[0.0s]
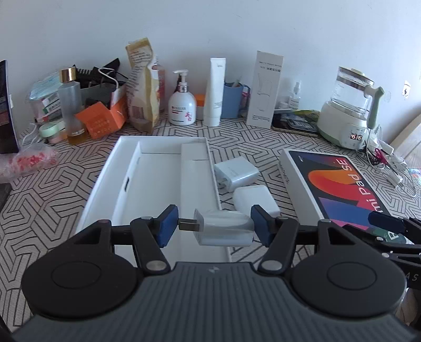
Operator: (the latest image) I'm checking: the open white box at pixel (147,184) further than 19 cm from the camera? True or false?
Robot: True
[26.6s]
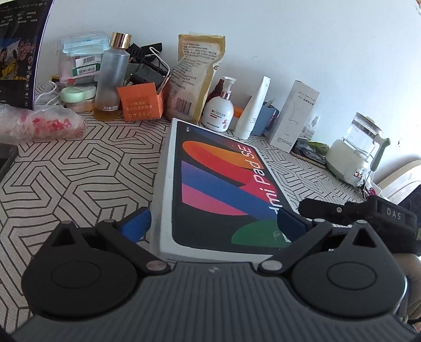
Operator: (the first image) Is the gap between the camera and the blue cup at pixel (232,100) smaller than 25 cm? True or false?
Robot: False
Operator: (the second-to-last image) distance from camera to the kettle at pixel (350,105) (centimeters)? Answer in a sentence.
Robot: The kettle at pixel (350,105) has a depth from the camera of 45.3 cm.
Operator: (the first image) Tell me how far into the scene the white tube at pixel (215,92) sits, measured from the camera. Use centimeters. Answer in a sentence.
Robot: The distance between the lens and the white tube at pixel (215,92) is 47.0 cm.
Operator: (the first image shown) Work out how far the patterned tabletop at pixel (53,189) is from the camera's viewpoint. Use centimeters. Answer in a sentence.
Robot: Measured from the camera, the patterned tabletop at pixel (53,189) is 26.2 cm away.
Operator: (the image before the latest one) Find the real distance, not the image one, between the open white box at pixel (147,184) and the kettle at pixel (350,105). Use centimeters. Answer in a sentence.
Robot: The straight-line distance between the open white box at pixel (147,184) and the kettle at pixel (350,105) is 56.4 cm.
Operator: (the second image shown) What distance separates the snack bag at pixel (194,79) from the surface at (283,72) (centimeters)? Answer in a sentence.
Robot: The 3D distance between the snack bag at pixel (194,79) and the surface at (283,72) comes to 34.6 cm.
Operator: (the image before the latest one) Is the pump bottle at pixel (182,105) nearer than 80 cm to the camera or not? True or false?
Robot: True
